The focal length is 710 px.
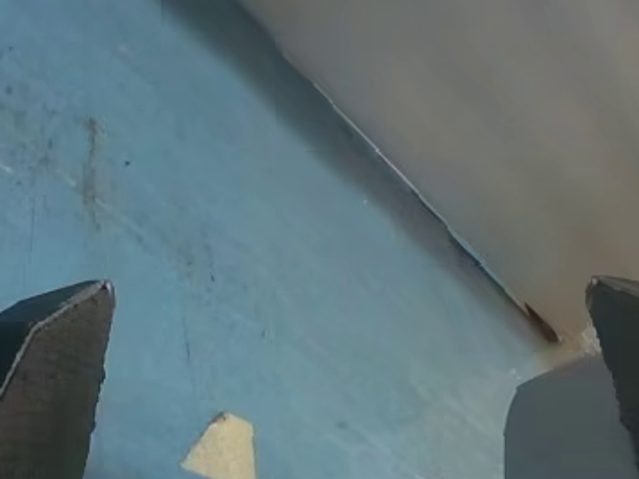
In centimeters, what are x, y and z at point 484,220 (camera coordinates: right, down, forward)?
(18.6, -2.1, 81.3)

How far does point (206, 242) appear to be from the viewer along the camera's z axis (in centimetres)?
26.9

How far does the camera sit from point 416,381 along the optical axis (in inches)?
15.10

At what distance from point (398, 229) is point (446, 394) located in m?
0.186

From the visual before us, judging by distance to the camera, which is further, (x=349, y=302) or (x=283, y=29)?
(x=283, y=29)

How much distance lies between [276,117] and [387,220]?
5.67 inches

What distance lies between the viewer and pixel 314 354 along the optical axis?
0.290 meters

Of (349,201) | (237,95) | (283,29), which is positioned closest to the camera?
(237,95)

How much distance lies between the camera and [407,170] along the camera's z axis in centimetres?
73.2

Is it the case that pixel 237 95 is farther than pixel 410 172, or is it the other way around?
pixel 410 172

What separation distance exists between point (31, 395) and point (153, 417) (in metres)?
0.110

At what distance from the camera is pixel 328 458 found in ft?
0.800

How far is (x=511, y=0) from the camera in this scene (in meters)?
0.623

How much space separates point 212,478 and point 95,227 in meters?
0.083

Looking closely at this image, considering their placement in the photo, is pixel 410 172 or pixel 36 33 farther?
pixel 410 172

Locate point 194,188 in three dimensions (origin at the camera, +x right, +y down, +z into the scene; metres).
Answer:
(-0.052, -0.021, 0.292)

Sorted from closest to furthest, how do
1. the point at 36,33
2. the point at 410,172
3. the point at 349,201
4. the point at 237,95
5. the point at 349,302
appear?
the point at 36,33 < the point at 349,302 < the point at 237,95 < the point at 349,201 < the point at 410,172

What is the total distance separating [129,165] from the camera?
0.257m

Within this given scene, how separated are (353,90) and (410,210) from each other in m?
0.125

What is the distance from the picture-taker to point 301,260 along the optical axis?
34.7cm

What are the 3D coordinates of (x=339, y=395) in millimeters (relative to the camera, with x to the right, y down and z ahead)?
(8, 64, 286)

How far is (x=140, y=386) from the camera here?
0.182 m

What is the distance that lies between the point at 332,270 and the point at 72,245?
0.638 feet
